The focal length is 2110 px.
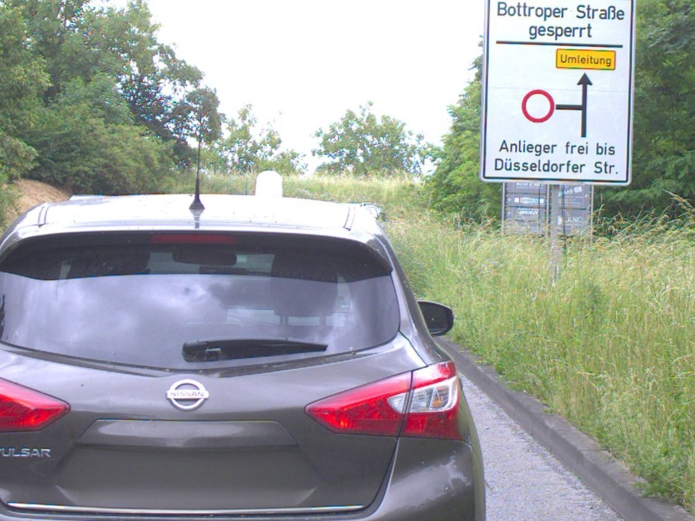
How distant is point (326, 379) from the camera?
5907 millimetres

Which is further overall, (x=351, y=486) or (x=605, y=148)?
(x=605, y=148)

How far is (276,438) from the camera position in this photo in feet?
19.1

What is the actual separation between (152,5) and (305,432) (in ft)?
241

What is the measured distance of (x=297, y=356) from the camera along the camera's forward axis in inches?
235

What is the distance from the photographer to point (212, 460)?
577cm

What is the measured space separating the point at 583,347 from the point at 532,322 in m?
2.85

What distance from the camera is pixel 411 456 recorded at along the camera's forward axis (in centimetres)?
589

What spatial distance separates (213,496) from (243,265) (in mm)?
739

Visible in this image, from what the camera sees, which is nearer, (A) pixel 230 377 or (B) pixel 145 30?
(A) pixel 230 377

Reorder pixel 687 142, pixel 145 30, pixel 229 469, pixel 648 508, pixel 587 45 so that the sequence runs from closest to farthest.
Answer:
pixel 229 469
pixel 648 508
pixel 587 45
pixel 687 142
pixel 145 30

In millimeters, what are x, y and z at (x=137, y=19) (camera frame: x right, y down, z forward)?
(-7718, -8812, 77440)

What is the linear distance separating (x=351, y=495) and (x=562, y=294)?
10.5m

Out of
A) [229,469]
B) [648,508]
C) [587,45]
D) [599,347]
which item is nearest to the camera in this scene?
[229,469]

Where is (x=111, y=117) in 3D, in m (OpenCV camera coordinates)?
(-8.18, -4.94, 73.17)

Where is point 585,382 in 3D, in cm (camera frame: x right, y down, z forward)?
(154, 79, 1371)

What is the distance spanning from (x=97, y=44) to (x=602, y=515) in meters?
66.0

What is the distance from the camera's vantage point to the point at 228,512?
19.1 feet

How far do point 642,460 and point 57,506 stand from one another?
15.5ft

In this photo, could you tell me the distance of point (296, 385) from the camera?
588 cm

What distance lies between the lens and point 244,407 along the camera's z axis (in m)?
5.79

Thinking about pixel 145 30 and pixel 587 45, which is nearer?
pixel 587 45

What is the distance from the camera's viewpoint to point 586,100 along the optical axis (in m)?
22.2
